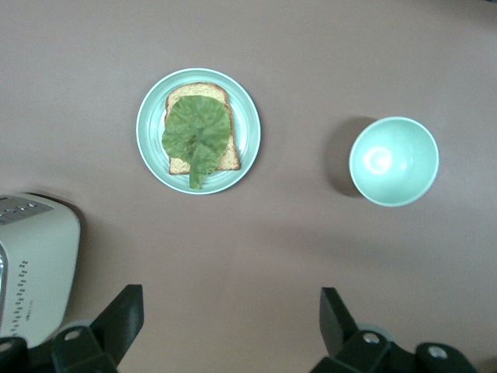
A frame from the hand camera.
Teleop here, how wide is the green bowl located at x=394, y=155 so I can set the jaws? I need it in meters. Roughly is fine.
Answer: About 0.13 m across.
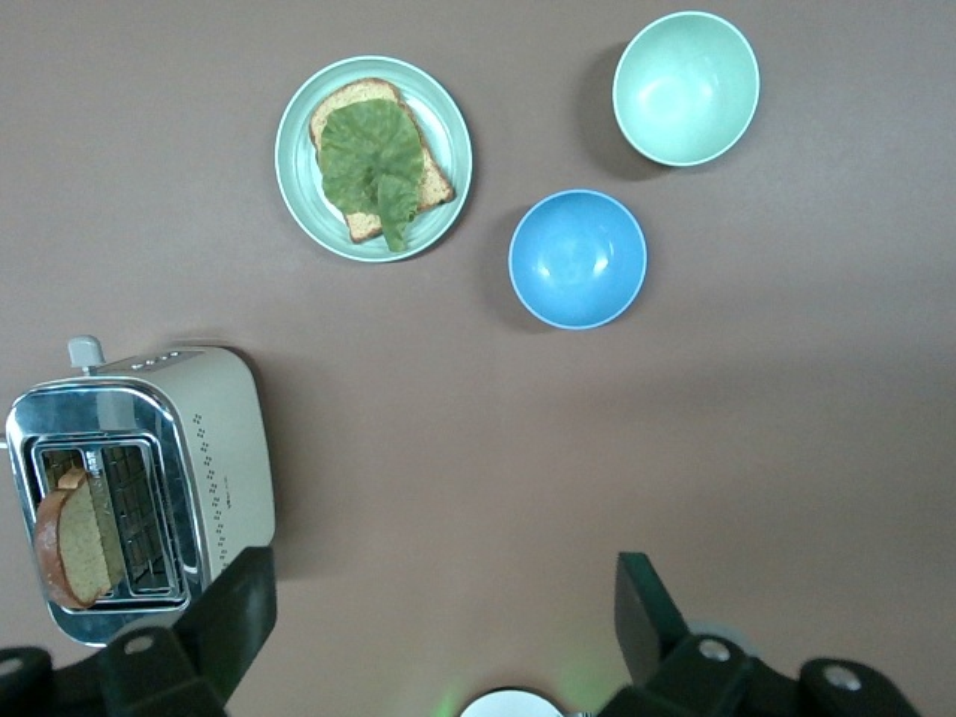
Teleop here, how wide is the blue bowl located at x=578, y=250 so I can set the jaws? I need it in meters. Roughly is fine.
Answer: About 0.13 m across.
